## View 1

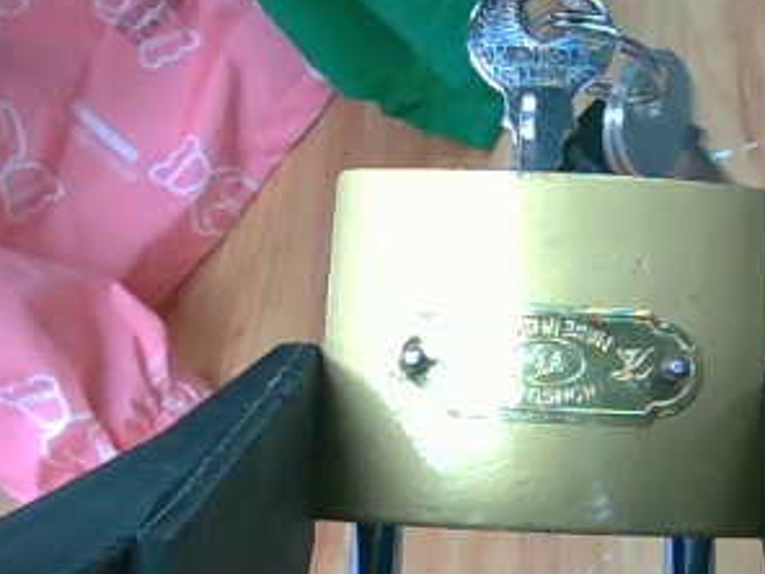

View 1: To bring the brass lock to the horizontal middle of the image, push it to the left.
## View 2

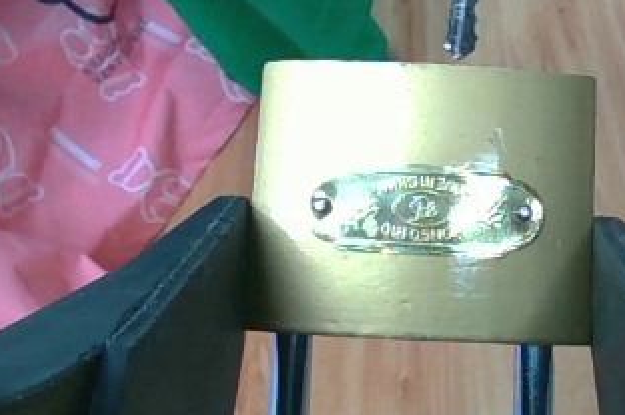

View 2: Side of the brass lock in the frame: right.
